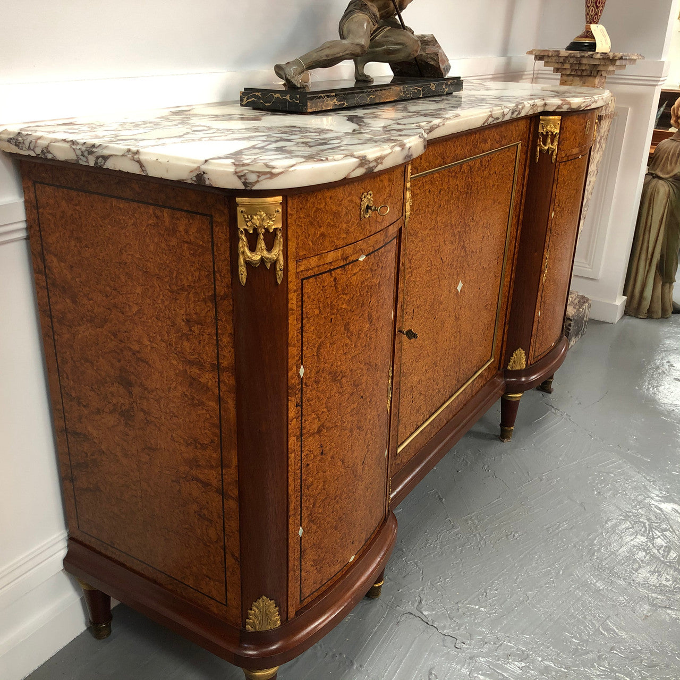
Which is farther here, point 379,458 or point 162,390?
point 379,458

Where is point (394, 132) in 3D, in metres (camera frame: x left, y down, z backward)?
(-0.11, -0.43, -1.42)

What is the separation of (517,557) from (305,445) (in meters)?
1.11

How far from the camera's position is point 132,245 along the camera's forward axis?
1.29 metres

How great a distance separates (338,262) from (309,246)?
0.32 feet

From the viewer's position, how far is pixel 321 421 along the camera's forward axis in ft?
4.49

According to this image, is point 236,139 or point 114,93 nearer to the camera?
point 236,139

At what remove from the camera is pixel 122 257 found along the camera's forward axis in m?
1.32

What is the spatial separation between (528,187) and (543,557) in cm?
124

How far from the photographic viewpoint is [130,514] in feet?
5.12

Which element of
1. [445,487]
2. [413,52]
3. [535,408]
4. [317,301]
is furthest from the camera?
[535,408]

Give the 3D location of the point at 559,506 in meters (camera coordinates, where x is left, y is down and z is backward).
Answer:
(-0.77, 0.58, -2.39)

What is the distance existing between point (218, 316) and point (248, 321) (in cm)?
7

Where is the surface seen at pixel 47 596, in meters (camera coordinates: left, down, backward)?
(0.75, 0.65, -1.74)

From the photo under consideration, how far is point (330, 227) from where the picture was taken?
4.03 ft

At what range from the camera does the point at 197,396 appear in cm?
132

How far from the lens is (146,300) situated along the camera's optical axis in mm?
1323

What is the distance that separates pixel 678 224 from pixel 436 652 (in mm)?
3102

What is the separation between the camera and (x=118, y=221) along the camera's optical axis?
129cm

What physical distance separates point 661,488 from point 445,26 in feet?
6.83

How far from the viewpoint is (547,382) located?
124 inches

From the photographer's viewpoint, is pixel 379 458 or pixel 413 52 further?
pixel 413 52

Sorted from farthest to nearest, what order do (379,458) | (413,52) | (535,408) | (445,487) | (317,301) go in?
1. (535,408)
2. (445,487)
3. (413,52)
4. (379,458)
5. (317,301)
